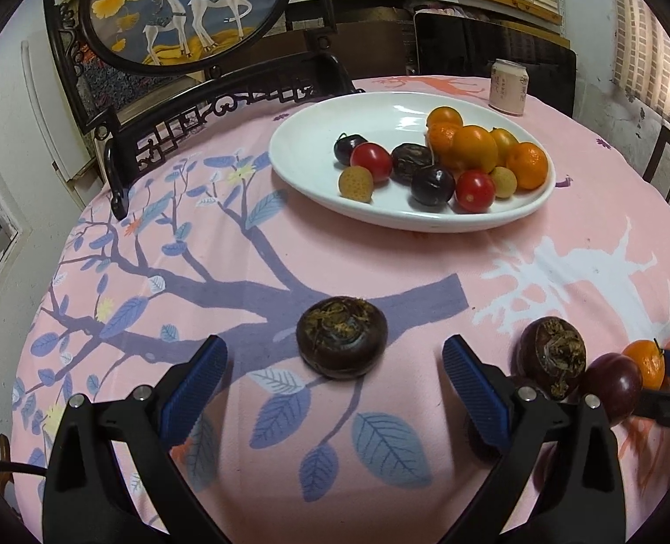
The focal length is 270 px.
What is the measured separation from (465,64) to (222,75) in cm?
229.1

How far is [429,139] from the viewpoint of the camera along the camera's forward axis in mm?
192

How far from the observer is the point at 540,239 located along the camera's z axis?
0.510 ft

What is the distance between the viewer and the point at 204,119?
1.010ft

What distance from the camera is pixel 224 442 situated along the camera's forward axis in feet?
0.34

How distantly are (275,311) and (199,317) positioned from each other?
0.05 m

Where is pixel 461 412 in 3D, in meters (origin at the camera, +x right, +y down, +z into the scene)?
(0.058, 0.065, 0.102)

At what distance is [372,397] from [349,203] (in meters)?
0.10

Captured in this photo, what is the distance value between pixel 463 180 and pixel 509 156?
2.44 inches

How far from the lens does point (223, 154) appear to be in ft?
0.94

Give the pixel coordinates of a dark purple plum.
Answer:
(612, 387)

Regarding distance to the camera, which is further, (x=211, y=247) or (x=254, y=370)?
(x=211, y=247)

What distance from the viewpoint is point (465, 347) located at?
0.10 meters

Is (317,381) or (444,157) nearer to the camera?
(317,381)

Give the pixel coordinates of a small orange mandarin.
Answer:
(646, 362)

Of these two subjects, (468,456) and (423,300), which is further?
(423,300)

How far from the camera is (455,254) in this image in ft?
0.51

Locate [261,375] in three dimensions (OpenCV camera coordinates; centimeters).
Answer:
(-3.6, 5.2, 12.5)

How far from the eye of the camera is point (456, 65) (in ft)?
5.39
